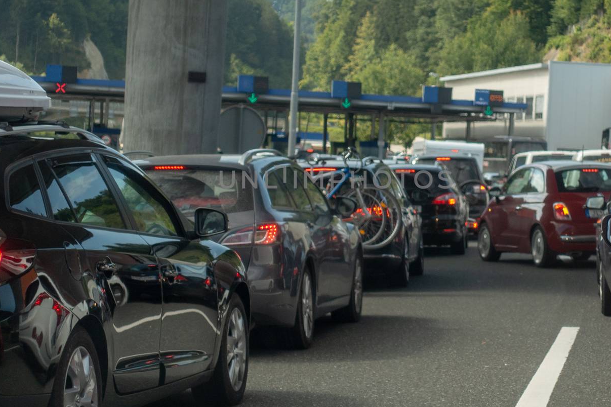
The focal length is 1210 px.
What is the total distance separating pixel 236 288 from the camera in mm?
7106

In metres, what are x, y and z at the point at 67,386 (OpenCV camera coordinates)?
(-0.94, 0.72, 4.83)

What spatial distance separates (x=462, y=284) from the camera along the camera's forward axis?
50.2 feet

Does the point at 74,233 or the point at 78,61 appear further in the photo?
the point at 78,61

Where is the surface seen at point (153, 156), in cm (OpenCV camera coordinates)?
(-125, -38, 996)

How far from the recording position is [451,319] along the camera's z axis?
448 inches

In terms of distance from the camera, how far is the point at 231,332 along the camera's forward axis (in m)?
7.03

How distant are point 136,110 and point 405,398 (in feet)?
40.5

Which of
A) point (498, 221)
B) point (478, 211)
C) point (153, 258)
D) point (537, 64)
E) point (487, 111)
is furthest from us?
point (537, 64)

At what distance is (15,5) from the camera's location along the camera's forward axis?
165 ft

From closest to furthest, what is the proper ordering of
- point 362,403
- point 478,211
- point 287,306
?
point 362,403 < point 287,306 < point 478,211

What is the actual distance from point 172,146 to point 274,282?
34.0 feet

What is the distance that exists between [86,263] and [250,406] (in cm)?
224

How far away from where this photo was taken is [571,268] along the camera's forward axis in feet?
58.2

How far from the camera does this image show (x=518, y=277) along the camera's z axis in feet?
53.1

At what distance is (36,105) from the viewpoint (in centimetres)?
615

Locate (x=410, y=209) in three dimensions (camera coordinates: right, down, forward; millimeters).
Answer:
(1382, 74, 15922)

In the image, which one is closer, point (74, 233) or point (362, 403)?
point (74, 233)

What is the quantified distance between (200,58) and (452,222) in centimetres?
531

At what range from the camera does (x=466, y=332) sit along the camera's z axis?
10.3 metres

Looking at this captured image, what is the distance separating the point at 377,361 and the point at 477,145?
28168 millimetres

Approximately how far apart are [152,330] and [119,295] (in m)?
0.46

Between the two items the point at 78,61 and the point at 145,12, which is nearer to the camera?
the point at 145,12
